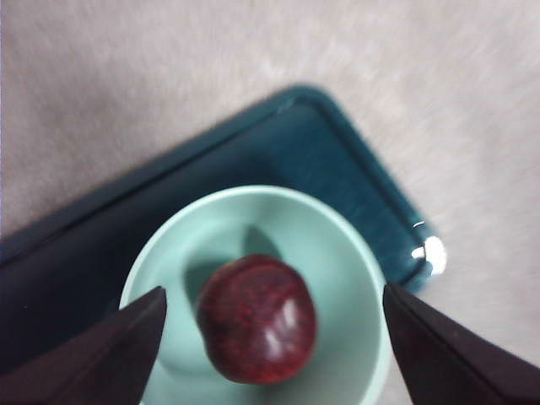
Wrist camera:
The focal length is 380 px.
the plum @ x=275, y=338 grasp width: 5.3 centimetres
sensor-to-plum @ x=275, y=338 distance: 16.6 centimetres
